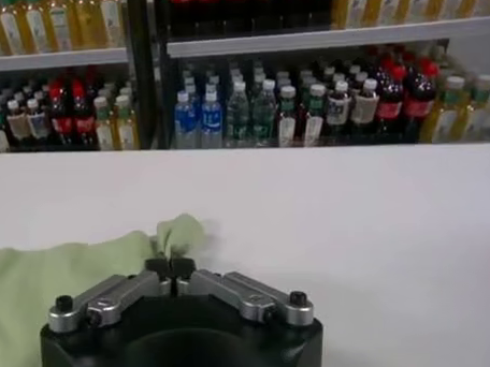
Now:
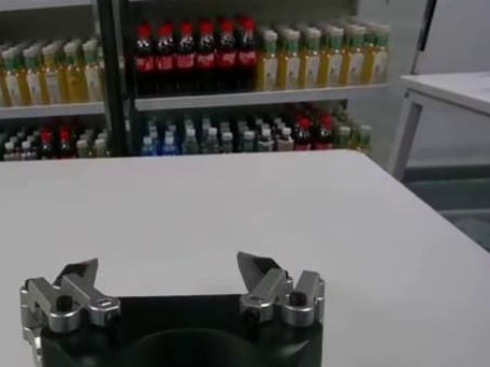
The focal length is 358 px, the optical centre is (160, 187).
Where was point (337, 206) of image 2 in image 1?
out of view
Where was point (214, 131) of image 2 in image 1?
[270, 84]
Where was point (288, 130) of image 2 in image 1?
[372, 83]
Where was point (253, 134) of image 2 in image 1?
[322, 89]
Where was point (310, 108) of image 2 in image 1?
[402, 51]
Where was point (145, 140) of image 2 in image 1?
[180, 96]
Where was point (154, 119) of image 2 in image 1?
[190, 68]
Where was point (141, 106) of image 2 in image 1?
[175, 52]
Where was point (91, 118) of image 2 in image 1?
[112, 68]
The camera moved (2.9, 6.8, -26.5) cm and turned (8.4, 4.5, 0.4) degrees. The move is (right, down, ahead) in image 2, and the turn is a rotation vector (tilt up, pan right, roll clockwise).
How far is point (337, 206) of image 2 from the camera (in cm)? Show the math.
Match in image 1: out of view, so can't triangulate
Depth by eye: about 42.9 cm
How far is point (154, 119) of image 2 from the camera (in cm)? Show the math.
Match in image 1: (190, 68)
Lens distortion: small
With the camera's turn undone = (190, 68) rotated by (-8.4, -4.5, -0.4) degrees = (161, 124)
Parallax in x = 161 - 154 = 7 px, too small to triangulate
Depth by eye: about 151.3 cm
